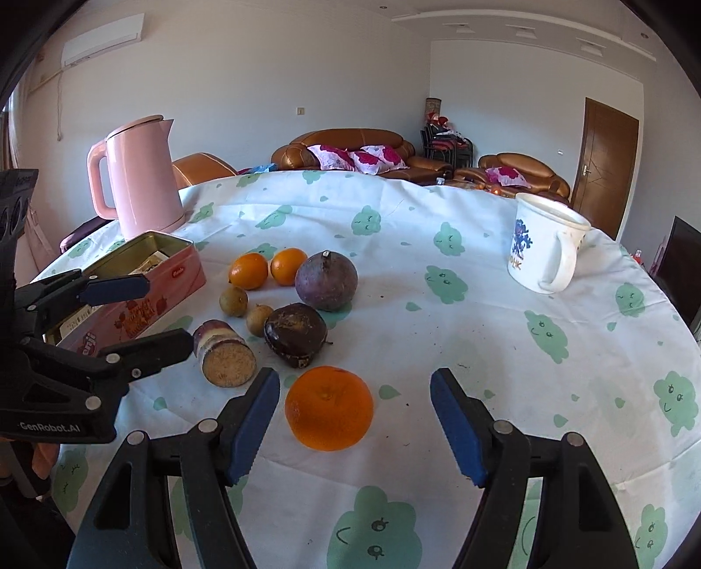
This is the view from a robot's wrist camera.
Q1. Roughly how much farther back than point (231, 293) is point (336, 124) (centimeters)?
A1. 254

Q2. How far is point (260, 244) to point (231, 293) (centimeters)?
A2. 14

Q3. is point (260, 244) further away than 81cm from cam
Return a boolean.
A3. false

